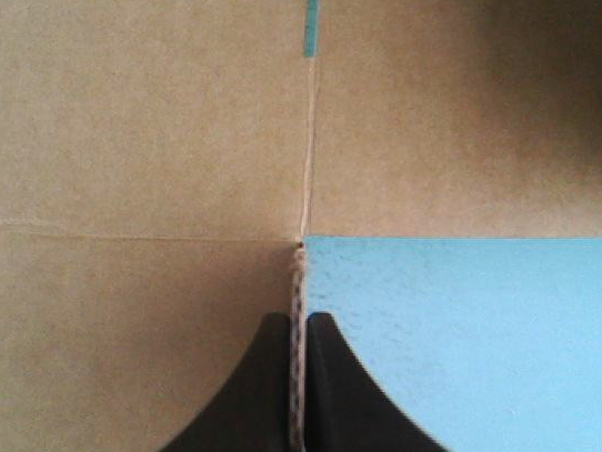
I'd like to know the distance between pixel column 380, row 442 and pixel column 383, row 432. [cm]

0.3

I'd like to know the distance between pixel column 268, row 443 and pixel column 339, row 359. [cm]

2.7

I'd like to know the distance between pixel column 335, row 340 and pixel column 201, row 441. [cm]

3.8

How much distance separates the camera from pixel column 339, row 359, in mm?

97

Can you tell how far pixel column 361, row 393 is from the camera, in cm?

8.7

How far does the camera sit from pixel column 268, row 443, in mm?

73

